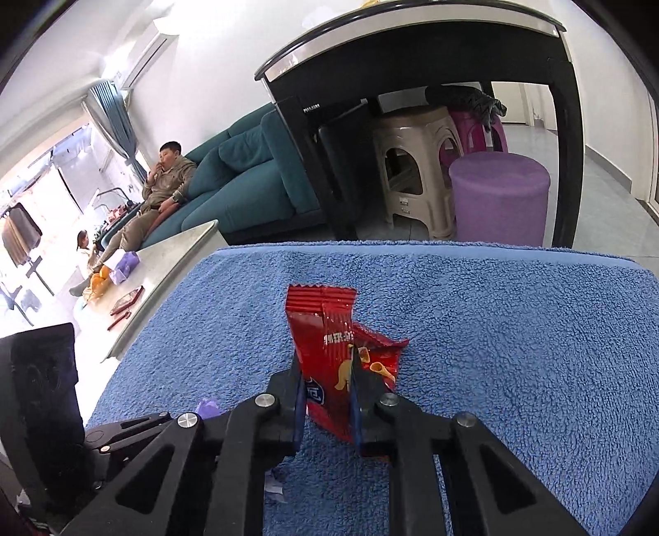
Query: Is the red snack packet at pixel 329,351 farther from the camera than pixel 281,257, or is it the other way around?
Result: Pixel 281,257 sits farther back.
Query: What distance separates pixel 498,424 from pixel 150,385? Round it.
Result: Roughly 30 cm in a straight line.
